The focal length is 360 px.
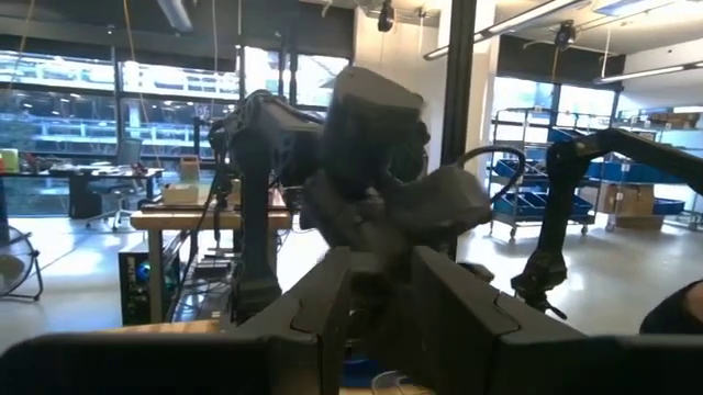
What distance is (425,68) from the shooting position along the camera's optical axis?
446.4 centimetres

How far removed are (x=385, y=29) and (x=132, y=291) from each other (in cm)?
380.0

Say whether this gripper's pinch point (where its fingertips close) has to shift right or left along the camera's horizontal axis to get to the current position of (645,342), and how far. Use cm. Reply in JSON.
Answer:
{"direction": "right", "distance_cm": 1.9}

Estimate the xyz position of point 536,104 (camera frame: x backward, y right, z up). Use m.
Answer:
(-5.032, 2.602, 1.371)

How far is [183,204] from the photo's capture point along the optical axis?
6.376ft

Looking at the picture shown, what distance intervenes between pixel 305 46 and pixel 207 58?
1155mm

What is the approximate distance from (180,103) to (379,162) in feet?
14.529

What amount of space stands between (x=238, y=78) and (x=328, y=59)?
111.1cm

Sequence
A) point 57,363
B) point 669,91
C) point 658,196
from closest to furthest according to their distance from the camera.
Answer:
point 57,363 < point 669,91 < point 658,196

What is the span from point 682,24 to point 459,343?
617.8cm

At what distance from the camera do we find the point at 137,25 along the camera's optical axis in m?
3.794

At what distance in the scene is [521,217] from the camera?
4.553 metres

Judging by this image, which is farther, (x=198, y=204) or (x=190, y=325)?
(x=198, y=204)

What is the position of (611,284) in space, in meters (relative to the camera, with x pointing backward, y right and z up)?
(-3.354, 2.454, -0.800)

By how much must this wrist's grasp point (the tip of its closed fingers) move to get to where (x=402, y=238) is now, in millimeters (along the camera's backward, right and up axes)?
(-128, 22, -6)

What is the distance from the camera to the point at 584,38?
4.983 metres

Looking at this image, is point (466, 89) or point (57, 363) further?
point (466, 89)

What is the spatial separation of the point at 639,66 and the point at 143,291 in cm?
665.1

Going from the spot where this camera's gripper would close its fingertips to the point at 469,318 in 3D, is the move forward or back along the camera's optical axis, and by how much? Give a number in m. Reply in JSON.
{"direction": "back", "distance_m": 0.042}

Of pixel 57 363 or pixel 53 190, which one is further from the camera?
pixel 53 190

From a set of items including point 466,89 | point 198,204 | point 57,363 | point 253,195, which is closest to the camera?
point 57,363

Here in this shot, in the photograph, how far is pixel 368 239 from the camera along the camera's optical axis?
242 millimetres

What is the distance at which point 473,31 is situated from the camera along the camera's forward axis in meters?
0.641

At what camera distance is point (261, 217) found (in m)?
0.561

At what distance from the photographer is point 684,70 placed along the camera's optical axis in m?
4.636

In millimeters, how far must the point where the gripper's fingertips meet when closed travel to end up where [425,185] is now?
134

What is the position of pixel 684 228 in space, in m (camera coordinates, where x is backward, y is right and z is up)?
(-5.262, 4.952, -0.417)
